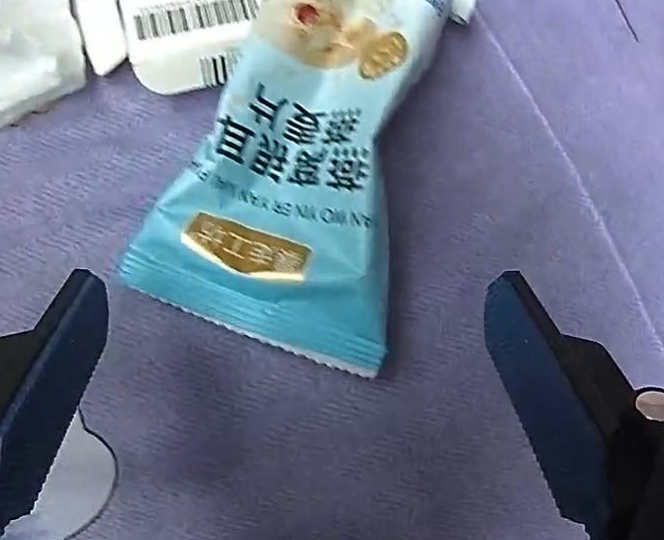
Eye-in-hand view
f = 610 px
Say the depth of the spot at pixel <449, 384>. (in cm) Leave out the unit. 17.4
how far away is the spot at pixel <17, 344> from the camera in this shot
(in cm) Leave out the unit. 8.9
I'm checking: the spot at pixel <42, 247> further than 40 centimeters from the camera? nope
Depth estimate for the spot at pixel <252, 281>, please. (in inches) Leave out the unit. 6.0
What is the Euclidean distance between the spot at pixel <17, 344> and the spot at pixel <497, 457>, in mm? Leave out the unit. 136
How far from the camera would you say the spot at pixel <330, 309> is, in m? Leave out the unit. 0.155
